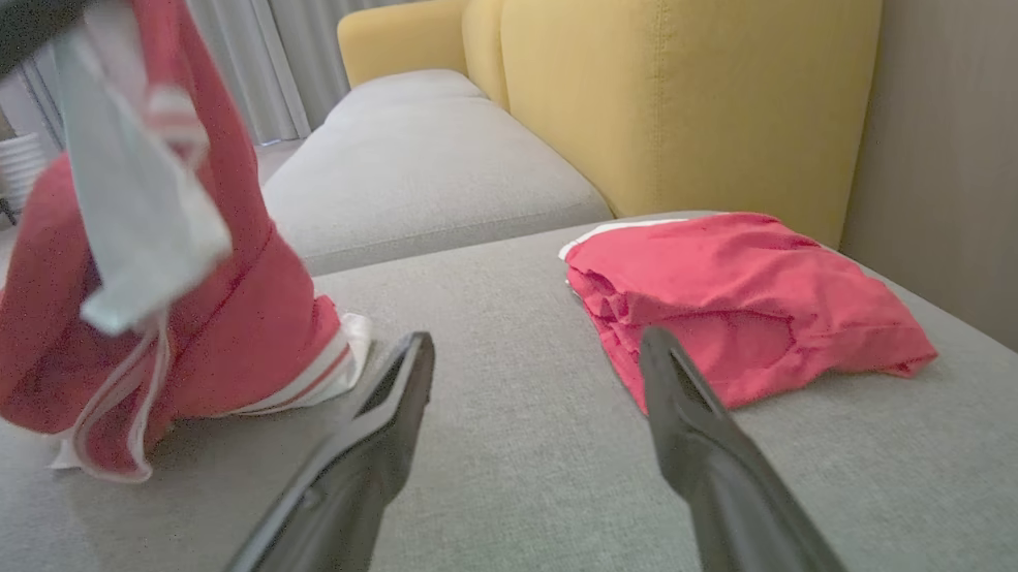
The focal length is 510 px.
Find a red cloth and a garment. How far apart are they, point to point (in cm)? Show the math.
Red cloth: at (251, 324), depth ≈ 25.3 cm
Garment: at (779, 314), depth ≈ 26.7 cm
Offset across the image ≈ 27.1 cm
Depth offset = 26.7 - 25.3 = 1.4 cm
Total distance = √(offset across the image² + depth offset²) = √(27.1² + 1.4²) = 27.1 cm
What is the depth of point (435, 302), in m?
0.379
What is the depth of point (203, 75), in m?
0.196
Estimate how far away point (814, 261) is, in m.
0.299
